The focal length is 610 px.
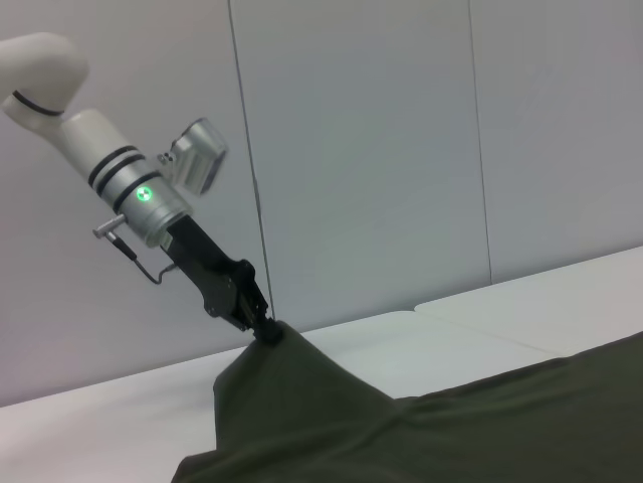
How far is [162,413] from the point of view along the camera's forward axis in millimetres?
641

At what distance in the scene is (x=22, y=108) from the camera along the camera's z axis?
0.559 m

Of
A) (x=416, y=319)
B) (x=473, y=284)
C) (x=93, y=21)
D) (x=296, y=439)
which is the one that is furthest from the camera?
(x=473, y=284)

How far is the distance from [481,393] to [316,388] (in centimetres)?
15.5

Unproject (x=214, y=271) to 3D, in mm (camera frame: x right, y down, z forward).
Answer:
(-111, 27, 597)

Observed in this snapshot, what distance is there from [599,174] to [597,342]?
51.2cm

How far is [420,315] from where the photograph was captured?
887mm

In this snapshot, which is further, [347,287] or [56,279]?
[347,287]

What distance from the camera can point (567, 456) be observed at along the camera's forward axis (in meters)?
0.442

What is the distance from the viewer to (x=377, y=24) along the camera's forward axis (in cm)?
90.2

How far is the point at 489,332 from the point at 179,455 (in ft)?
1.354

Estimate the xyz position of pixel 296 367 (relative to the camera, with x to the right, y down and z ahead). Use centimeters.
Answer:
(-3.2, 12.7, 62.4)

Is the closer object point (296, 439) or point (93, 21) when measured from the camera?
point (296, 439)

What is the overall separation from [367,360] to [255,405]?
0.561 ft

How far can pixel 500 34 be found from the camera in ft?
3.245

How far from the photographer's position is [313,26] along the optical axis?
864 millimetres

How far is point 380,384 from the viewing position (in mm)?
640

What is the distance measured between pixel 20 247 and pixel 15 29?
0.839 feet

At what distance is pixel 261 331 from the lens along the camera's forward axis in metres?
0.647

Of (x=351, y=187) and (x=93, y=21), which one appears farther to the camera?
(x=351, y=187)

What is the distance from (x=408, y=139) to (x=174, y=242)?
47.6 centimetres

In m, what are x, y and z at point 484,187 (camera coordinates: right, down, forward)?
(0.259, -0.092, 1.008)

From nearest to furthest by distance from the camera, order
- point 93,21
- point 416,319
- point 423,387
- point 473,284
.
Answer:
point 423,387 → point 93,21 → point 416,319 → point 473,284
